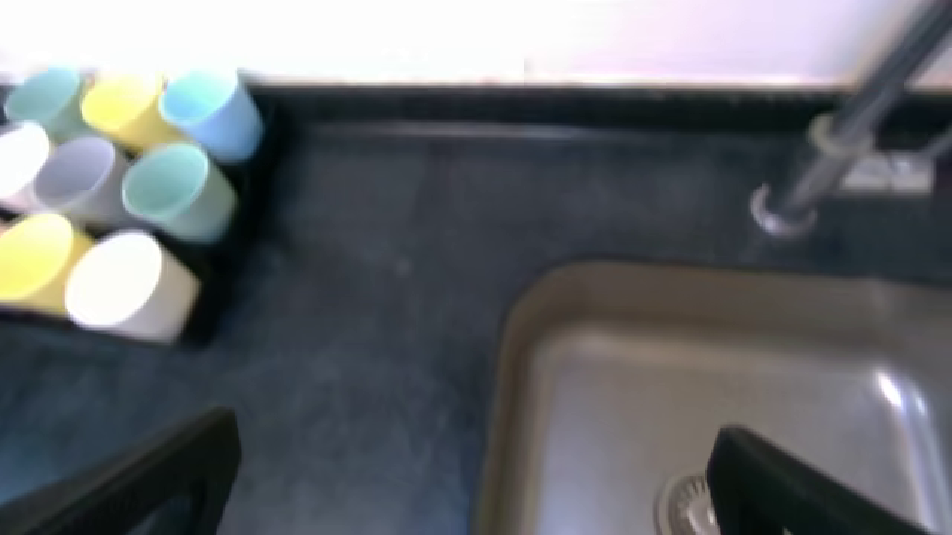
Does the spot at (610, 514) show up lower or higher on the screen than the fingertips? lower
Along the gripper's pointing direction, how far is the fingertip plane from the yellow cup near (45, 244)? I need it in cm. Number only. 27.2
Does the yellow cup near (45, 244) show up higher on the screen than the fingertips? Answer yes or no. yes
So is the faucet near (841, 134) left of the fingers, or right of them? right
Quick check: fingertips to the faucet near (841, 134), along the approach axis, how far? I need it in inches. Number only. 10.0
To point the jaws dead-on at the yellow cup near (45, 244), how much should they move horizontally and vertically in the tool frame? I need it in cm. left by 34.5 and down by 8.6
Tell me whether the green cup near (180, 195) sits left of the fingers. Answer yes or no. yes
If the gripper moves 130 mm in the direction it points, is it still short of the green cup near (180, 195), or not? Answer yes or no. yes
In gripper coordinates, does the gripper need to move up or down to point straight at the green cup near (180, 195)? down
